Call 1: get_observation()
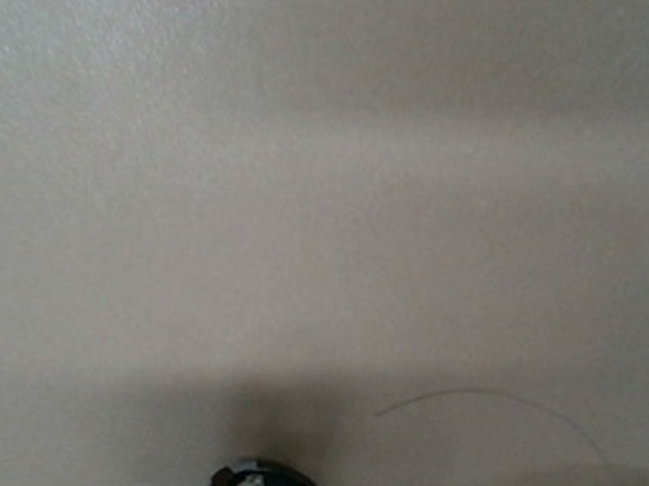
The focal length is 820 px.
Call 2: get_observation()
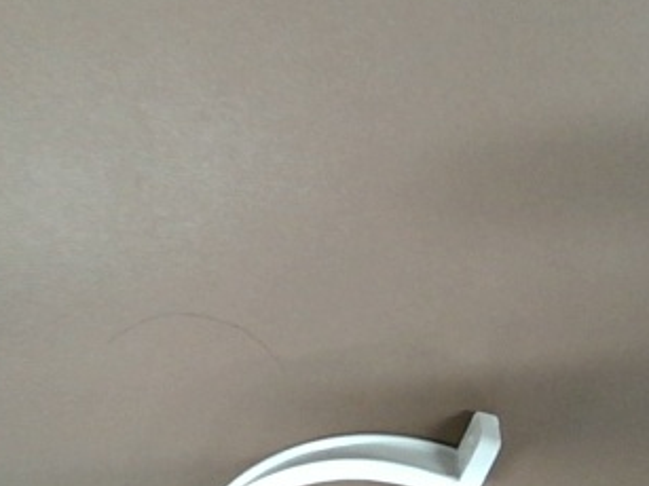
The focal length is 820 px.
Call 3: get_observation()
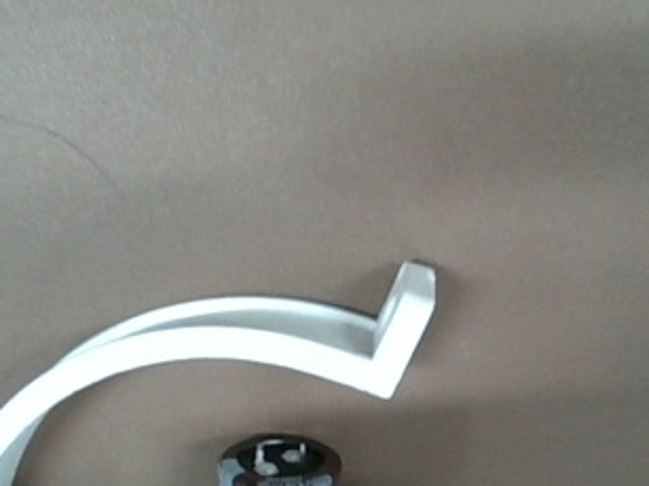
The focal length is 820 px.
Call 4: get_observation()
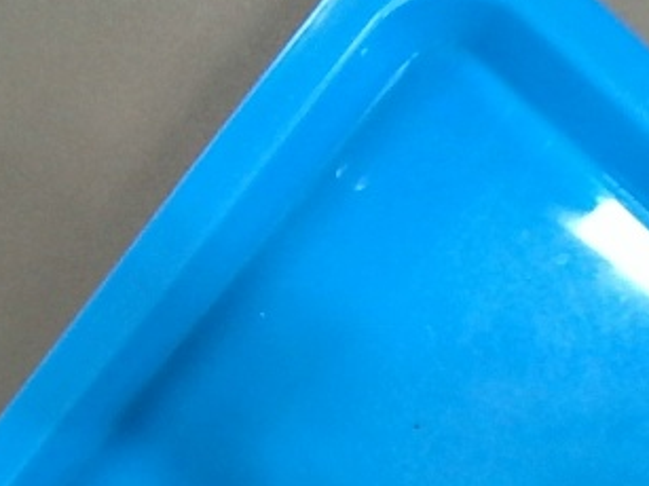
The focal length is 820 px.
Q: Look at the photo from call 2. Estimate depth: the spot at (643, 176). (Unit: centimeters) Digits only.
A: 27.5
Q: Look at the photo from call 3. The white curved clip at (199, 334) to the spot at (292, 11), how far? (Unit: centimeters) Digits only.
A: 7.6
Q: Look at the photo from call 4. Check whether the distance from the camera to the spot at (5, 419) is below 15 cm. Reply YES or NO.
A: NO
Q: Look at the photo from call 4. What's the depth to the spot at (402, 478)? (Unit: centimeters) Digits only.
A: 23.6
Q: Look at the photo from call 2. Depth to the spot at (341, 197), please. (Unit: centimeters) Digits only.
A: 28.8
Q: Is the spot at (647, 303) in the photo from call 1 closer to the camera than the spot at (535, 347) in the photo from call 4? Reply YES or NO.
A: YES
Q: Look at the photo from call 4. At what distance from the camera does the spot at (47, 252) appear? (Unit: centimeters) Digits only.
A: 23.8
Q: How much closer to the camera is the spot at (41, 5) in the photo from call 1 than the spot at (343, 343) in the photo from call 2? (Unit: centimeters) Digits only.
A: 10.3
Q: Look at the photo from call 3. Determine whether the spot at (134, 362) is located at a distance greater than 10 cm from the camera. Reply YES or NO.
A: YES
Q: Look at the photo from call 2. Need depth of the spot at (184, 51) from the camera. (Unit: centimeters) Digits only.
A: 28.9
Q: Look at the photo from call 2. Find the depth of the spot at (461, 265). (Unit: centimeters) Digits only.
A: 28.5
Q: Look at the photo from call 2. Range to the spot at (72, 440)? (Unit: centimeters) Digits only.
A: 30.7
